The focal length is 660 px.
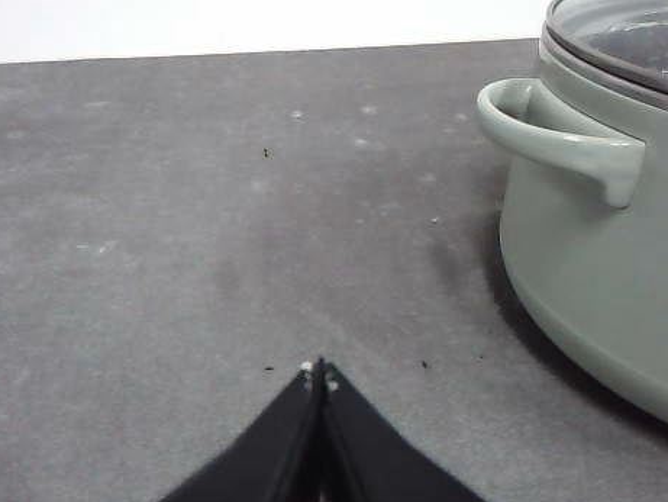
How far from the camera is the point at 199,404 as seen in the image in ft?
0.947

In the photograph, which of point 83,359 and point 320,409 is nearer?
point 320,409

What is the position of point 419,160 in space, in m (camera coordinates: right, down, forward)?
(0.065, -0.069, 0.499)

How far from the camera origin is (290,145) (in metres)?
0.525

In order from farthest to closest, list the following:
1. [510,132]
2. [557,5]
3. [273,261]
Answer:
[273,261], [557,5], [510,132]

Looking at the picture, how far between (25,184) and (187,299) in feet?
0.662

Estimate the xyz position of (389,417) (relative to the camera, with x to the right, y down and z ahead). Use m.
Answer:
(0.023, 0.071, 0.281)

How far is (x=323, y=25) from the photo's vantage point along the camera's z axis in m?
0.750

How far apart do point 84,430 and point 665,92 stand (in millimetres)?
254

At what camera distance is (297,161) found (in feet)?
1.643

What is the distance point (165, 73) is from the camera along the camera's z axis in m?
0.692

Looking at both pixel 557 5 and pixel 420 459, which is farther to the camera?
pixel 557 5

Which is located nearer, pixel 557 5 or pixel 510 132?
pixel 510 132

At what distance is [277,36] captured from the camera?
0.751 metres

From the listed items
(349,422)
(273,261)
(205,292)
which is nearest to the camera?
(349,422)

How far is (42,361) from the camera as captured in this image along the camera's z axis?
0.313m

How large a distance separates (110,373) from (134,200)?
0.176 meters

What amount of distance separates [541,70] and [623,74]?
0.054m

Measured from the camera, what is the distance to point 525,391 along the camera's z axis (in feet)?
0.964

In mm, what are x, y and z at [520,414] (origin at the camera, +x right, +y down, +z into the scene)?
(79, 69, 282)

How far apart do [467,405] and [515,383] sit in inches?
1.06

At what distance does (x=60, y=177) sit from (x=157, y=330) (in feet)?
0.688

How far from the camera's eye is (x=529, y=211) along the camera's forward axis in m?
0.287
